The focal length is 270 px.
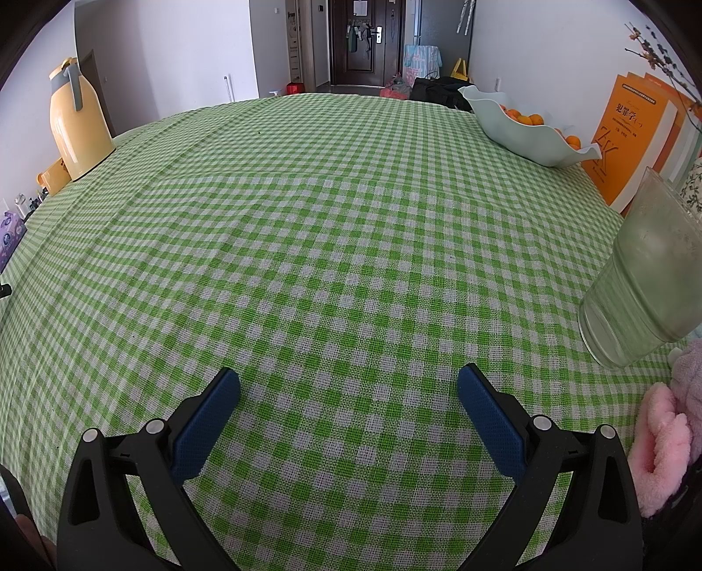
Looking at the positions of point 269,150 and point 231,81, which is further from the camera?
point 231,81

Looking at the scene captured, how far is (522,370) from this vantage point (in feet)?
0.371

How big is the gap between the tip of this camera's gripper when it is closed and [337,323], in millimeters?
23

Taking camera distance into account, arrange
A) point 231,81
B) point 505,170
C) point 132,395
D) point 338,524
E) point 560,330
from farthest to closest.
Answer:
point 231,81 > point 505,170 > point 560,330 > point 132,395 > point 338,524

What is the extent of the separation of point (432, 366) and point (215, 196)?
0.212 metres

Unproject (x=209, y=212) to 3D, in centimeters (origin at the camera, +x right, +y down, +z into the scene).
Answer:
(-11.4, -6.3, 18.8)

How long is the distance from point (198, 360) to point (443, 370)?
119mm

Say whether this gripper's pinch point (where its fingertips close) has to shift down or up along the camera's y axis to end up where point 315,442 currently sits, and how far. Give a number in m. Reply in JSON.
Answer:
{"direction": "down", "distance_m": 0.025}

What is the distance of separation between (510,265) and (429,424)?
117 millimetres

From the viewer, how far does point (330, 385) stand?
112 mm

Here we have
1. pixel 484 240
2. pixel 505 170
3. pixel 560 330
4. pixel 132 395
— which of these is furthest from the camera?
pixel 505 170

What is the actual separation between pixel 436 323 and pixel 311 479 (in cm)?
9.3

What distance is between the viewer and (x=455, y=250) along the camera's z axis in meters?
0.161

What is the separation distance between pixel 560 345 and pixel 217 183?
29.5cm

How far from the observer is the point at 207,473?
0.278ft

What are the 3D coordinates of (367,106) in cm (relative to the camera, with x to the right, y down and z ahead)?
(2.7, -29.1, 35.2)

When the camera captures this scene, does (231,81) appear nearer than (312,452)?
No

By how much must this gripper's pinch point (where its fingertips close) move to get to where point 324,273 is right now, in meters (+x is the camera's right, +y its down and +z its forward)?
(-0.016, -0.047, 0.021)

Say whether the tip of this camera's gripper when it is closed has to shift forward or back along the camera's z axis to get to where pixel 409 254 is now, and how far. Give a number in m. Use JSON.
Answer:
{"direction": "forward", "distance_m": 0.029}

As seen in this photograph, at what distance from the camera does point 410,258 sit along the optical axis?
0.513ft

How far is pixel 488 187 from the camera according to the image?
213mm

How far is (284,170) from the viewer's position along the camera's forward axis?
22.2cm

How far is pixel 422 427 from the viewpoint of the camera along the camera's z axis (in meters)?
0.101

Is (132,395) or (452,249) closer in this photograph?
(132,395)

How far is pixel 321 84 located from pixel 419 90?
2.635 metres

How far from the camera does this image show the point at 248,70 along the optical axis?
1.641m

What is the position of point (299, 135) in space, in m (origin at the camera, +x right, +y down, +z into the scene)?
(-0.061, -0.185, 0.275)
